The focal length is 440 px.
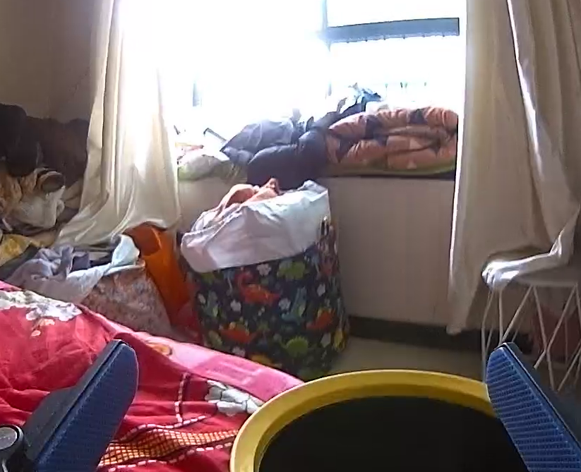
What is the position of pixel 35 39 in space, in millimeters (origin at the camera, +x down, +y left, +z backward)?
(-1291, 1717, -2305)

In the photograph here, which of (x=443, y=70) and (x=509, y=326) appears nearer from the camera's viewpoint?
(x=509, y=326)

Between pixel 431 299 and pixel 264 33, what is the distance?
188.0 cm

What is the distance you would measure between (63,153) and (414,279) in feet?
5.475

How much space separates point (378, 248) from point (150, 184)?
3.495 ft

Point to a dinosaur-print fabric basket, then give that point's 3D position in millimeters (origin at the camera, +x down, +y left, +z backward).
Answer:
(277,307), at (222, 40, -1331)

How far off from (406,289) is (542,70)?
0.913 meters

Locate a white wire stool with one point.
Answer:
[535, 307]

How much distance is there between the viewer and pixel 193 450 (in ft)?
1.089

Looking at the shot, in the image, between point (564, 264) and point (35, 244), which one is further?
point (35, 244)

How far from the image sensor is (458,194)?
4.141 feet

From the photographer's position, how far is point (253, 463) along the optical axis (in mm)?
292

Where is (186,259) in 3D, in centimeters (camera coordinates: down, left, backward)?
(8.2, 35.5, -144.3)

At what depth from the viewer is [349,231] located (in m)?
1.628

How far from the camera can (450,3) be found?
1.932 metres

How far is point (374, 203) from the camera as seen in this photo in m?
1.574

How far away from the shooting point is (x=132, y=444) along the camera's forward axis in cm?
34.2

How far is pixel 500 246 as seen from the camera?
49.27 inches
